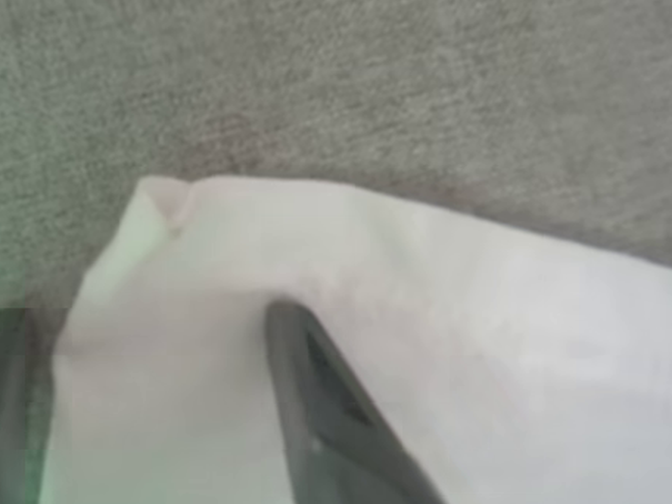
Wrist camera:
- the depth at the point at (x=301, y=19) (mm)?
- 104 mm.
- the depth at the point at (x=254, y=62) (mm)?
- 103 mm.
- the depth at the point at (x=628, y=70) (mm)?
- 119 mm.
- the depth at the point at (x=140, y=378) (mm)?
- 101 mm.
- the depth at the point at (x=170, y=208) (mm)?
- 102 mm.
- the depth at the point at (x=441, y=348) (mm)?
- 113 mm.
